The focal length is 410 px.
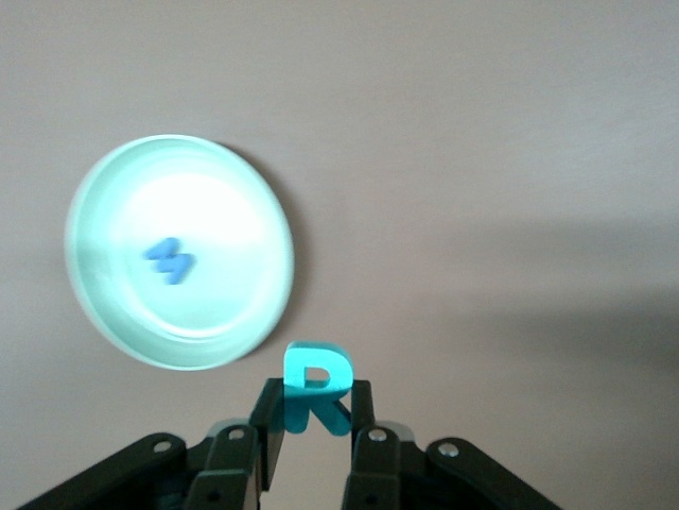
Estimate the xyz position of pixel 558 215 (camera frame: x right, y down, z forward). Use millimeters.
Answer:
(169, -35, 321)

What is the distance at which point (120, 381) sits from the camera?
40.0 centimetres

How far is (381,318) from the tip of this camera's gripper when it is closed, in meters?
0.194

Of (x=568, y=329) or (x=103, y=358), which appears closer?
(x=568, y=329)

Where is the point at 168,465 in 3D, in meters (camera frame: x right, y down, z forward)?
(-0.045, 0.053, 0.104)

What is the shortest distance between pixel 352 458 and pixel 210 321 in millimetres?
287

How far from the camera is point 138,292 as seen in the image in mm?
376

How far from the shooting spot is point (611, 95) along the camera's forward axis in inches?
11.94

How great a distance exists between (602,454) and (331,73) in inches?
15.25

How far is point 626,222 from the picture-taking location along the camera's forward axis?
0.315m

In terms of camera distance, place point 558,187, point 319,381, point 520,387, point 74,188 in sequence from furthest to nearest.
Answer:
point 74,188 → point 520,387 → point 558,187 → point 319,381

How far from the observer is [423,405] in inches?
14.15

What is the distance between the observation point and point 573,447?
0.346m

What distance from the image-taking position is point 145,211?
0.364m

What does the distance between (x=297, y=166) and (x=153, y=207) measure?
135 mm

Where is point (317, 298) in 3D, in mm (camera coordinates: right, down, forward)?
(-22, 33, 358)

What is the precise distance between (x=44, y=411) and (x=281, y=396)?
1.326ft

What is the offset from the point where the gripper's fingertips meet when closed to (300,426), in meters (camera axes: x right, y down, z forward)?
(-0.005, 0.000, -0.012)

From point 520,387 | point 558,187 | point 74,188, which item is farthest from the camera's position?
point 74,188

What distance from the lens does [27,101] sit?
369mm

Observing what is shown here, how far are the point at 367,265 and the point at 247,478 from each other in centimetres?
26.3

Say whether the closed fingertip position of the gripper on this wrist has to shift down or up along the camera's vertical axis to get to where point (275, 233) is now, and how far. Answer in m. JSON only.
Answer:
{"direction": "up", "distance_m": 0.084}

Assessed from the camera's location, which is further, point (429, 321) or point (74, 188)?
point (74, 188)

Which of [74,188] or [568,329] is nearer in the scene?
[568,329]

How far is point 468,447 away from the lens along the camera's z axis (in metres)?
0.110

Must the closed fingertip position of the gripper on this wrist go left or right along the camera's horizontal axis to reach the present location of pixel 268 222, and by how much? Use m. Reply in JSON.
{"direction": "left", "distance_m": 0.051}

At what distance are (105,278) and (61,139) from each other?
13.3cm
